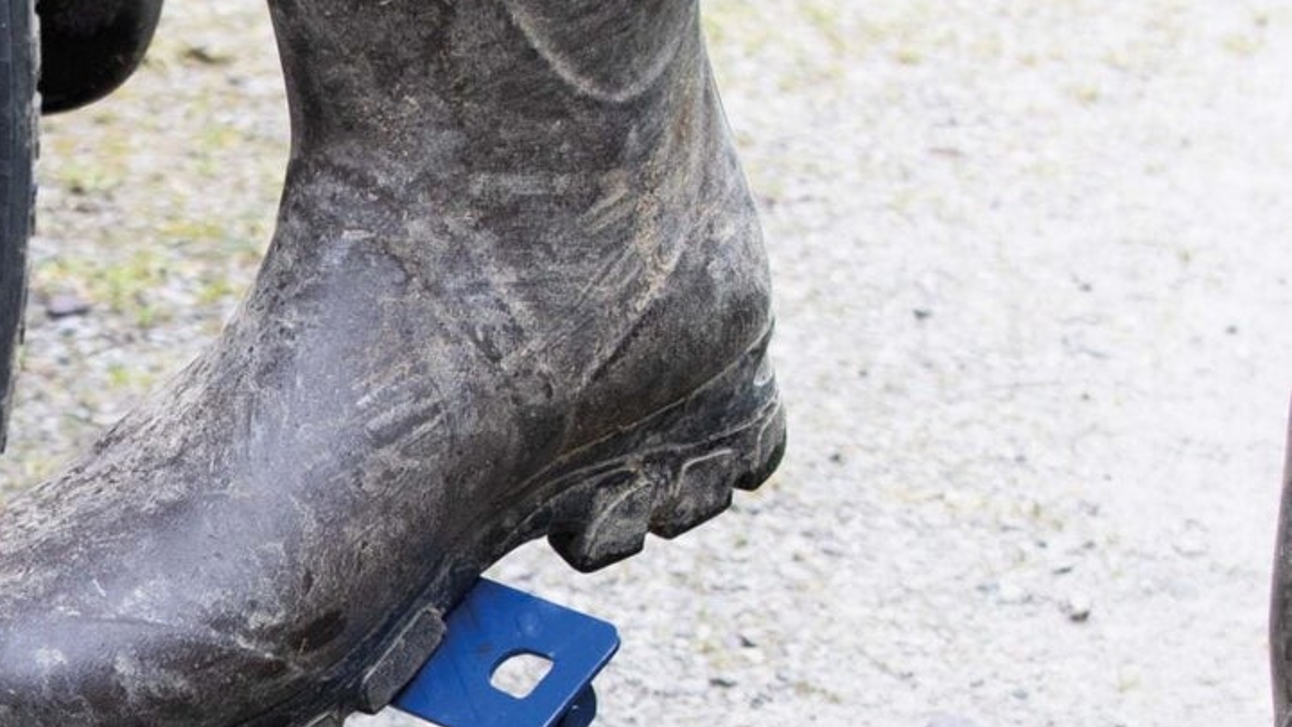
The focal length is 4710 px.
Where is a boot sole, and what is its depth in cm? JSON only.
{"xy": [393, 654], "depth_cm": 130.5}
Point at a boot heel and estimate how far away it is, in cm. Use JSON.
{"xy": [673, 469], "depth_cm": 137.1}
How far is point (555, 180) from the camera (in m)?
1.30
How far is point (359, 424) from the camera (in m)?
1.28
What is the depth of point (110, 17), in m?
1.65
